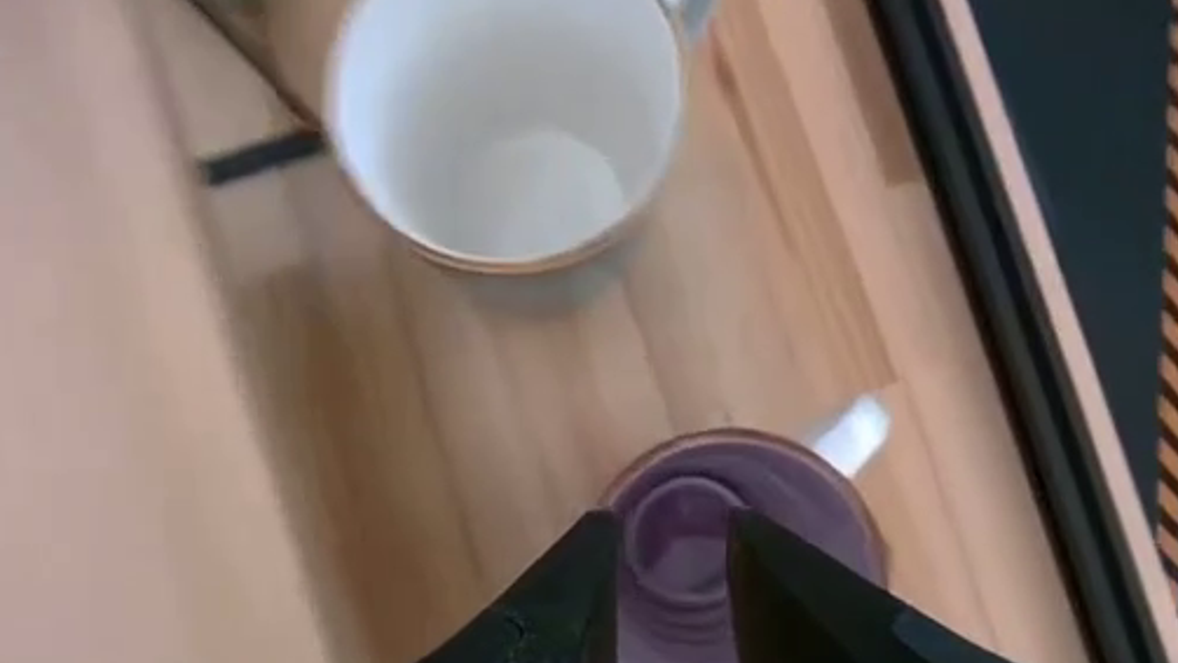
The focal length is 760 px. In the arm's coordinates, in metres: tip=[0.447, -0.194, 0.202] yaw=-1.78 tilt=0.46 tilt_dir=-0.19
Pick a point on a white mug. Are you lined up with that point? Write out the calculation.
White mug: pixel (507, 83)
Spot straight below the gripper: (647, 507)
Offset right in the picture: about -0.037 m
Offset up in the picture: about 0.112 m
Picture right, in the arm's axes = (cos(yaw), sin(yaw)) = (cos(-1.78), sin(-1.78)) = (-0.208, -0.978)
Picture up, in the arm's axes = (-sin(yaw), cos(yaw)) = (0.978, -0.208)
Move = offset right * picture right + offset up * picture up = -0.037 * (-0.208, -0.978) + 0.112 * (0.978, -0.208) = (0.117, 0.013) m
Goal = tip + move = (0.447, -0.194) + (0.117, 0.013) = (0.564, -0.181) m
Distance to move = sqrt(0.117^2 + 0.013^2) = 0.118 m
Lined up (within 0.02 m)? 0.118 >= 0.02, so no
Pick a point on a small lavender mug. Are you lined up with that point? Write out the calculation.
Small lavender mug: pixel (724, 469)
Spot straight below the gripper: (647, 507)
Offset right in the picture: about 0.023 m
Offset up in the picture: about 0.011 m
Picture right, in the arm's axes = (cos(yaw), sin(yaw)) = (cos(-1.78), sin(-1.78)) = (-0.208, -0.978)
Picture up, in the arm's axes = (-sin(yaw), cos(yaw)) = (0.978, -0.208)
Move = offset right * picture right + offset up * picture up = 0.023 * (-0.208, -0.978) + 0.011 * (0.978, -0.208) = (0.006, -0.025) m
Goal = tip + move = (0.447, -0.194) + (0.006, -0.025) = (0.453, -0.219) m
Distance to move = sqrt(0.006^2 + (-0.025)^2) = 0.026 m
Lined up (within 0.02 m)? 0.026 >= 0.02, so no
